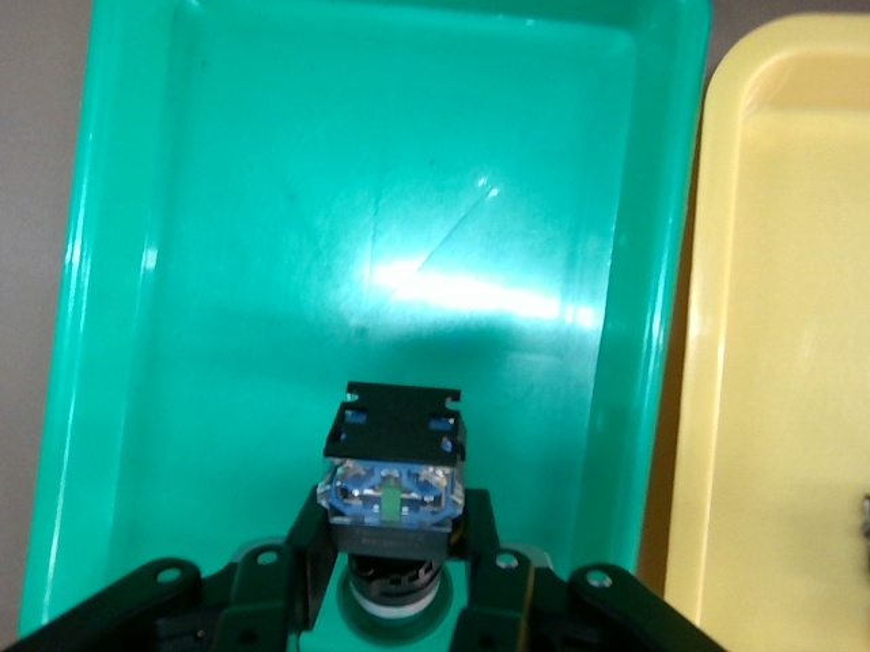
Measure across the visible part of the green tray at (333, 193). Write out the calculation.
Real size ≈ 24.8 cm
Opposite edges: (62, 280), (663, 351)
Size in pixels = √((663 − 62)² + (351 − 280)²) = 605 px
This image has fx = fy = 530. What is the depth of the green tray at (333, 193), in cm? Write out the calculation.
Distance from the camera = focal length × real size / size in pixels = 530 × 24.8 / 605 = 21.7 cm
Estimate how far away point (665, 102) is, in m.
0.213
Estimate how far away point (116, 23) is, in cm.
21.9
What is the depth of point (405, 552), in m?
0.137
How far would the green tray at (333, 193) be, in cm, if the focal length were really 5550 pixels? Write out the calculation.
Distance from the camera = focal length × real size / size in pixels = 5550 × 24.8 / 605 = 227.5 cm
